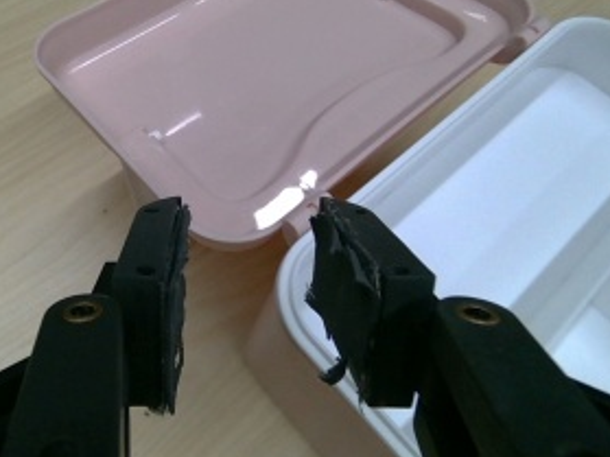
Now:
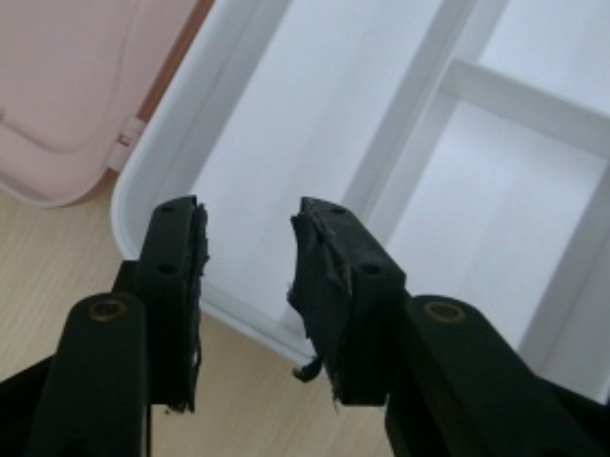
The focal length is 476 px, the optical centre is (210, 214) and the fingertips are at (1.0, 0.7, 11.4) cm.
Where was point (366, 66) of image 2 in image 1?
[517, 243]
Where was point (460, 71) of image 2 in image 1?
out of view
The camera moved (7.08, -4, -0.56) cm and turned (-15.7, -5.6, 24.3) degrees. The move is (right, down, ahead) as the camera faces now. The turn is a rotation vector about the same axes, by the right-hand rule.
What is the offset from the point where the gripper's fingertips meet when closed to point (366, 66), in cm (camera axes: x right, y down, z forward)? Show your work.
In image 1: (517, 243)
Lens distortion: small
Without the rotation = (517, 243) rotated by (15.7, 5.6, -24.3) degrees = (562, -48)
Shift in x = 562 - 366 = 196 px
Pixels from centre = 562 - 210 = 352 px
Depth = (focal length · move right - pixels from centre · move ahead) / shift = (476 · 7.08 - 352 · (-0.56)) / 196 = (3370.08 - (-197.12)) / 196 = 3567.2 / 196 = 18.2 cm
Right of the camera = (x - centre x) · depth / focal length = (366 - 210) · 18.2 / 476 = 6.0 cm
Down from the camera = (y - centre y) · depth / focal length = (66 - 214) · 18.2 / 476 = -5.7 cm
From the fingertips = (right, down, depth) - fingertips = (6.0, -5.7, 18.2) - (1.0, 0.7, 11.4) = (5.0, -6.4, 6.8) cm
Between the fingers? no
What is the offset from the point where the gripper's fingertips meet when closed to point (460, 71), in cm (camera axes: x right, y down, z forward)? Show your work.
In image 1: out of view, so can't triangulate
Depth by eye ≈ 16.2 cm
Right of the camera = (x - centre x) · depth / focal length = (460 - 210) · 16.2 / 476 = 8.5 cm
Down from the camera = (y - centre y) · depth / focal length = (71 - 214) · 16.2 / 476 = -4.9 cm
From the fingertips = (right, down, depth) - fingertips = (8.5, -4.9, 16.2) - (1.0, 0.7, 11.4) = (7.5, -5.6, 4.8) cm
Between the fingers? no
